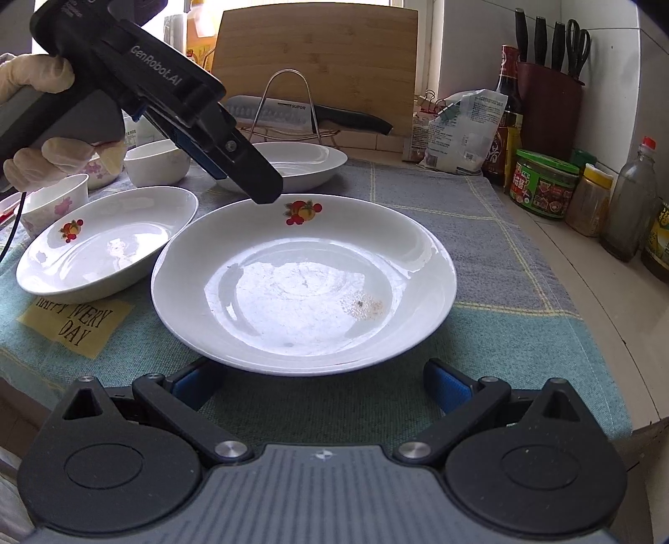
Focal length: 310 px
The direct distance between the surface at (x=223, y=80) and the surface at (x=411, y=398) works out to 0.548 meters.
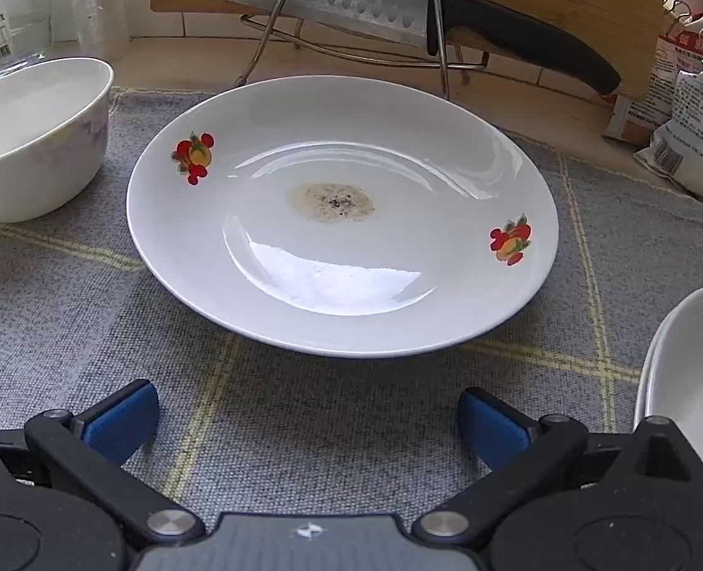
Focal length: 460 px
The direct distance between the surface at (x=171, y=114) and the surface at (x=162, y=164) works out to 0.096 meters.
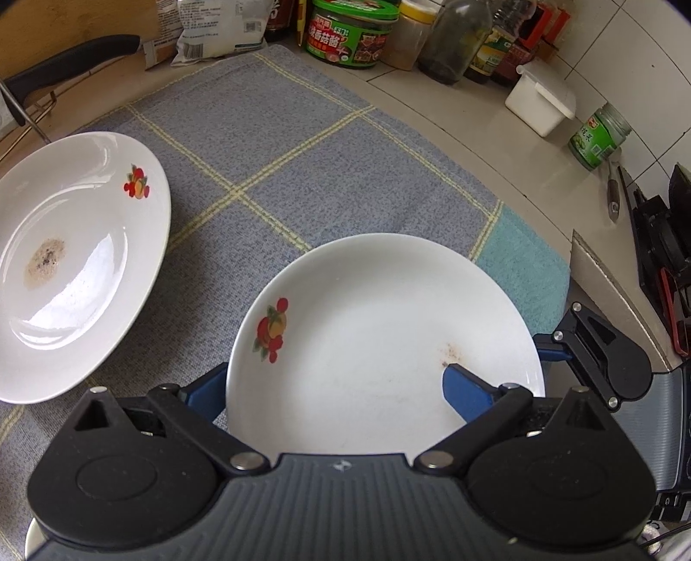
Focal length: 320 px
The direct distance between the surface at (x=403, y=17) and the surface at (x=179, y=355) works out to 0.418 meters.
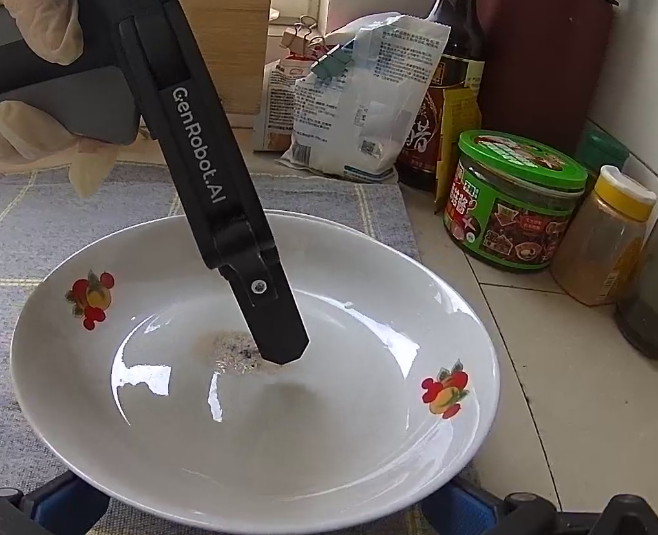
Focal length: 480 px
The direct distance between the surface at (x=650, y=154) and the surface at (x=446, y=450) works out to 0.340 meters.
